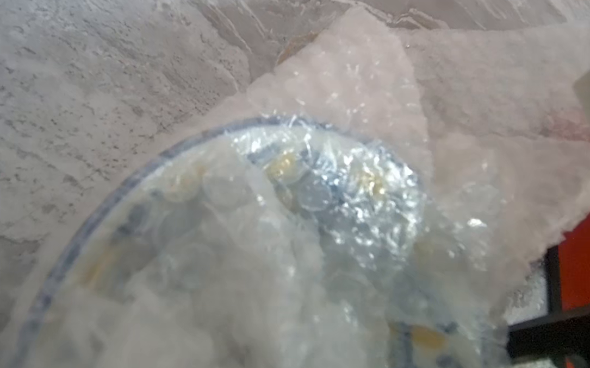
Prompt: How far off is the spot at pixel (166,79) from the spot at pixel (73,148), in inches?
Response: Estimated: 1.6 inches.

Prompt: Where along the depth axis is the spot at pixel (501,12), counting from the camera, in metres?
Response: Roughly 0.259 metres.

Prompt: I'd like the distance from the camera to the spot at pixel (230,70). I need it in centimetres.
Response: Its depth is about 15.0 centimetres.

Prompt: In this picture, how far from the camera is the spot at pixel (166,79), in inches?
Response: The depth is 5.4 inches.

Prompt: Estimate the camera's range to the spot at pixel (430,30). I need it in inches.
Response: Maybe 8.6 inches.

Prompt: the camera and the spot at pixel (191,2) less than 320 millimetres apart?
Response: yes

